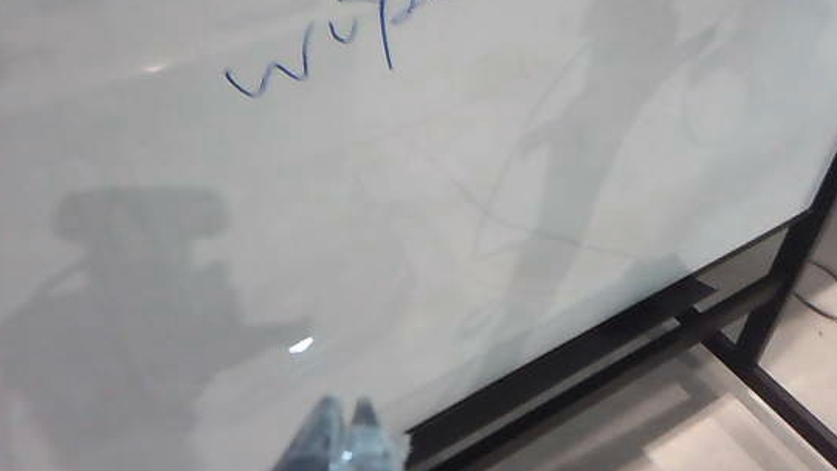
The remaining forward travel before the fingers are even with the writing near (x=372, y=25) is 340mm.
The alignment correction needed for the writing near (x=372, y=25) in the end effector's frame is 19mm to the left and 64mm down.
